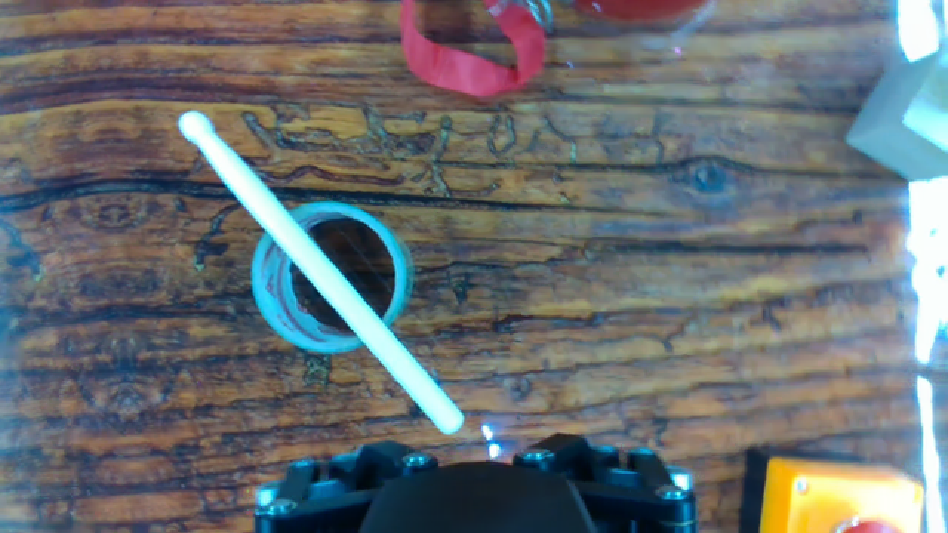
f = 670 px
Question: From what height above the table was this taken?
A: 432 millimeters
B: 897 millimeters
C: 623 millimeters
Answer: A

